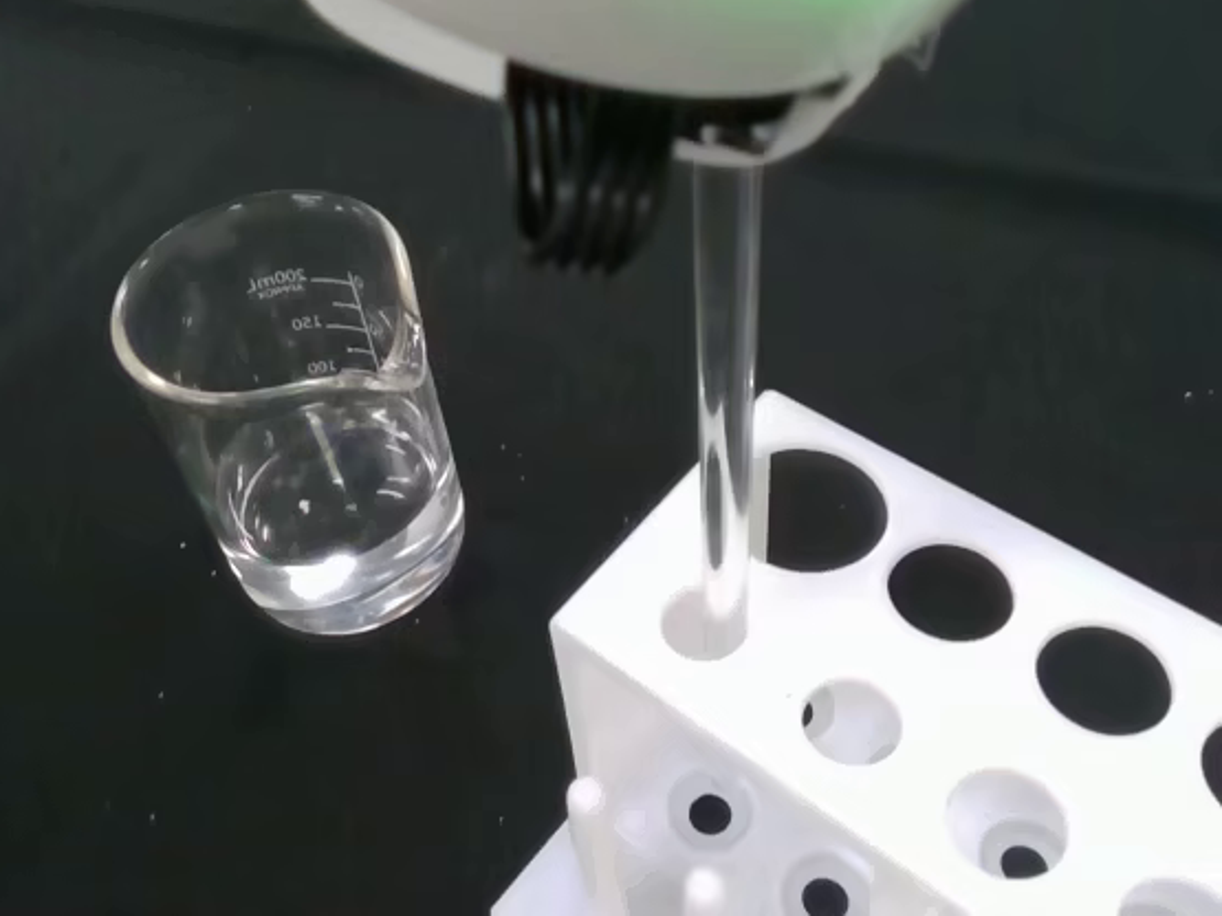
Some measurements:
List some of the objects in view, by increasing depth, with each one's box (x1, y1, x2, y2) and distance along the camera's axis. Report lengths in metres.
white test tube rack: [493, 394, 1222, 916]; 0.228 m
glass beaker: [110, 192, 465, 634]; 0.351 m

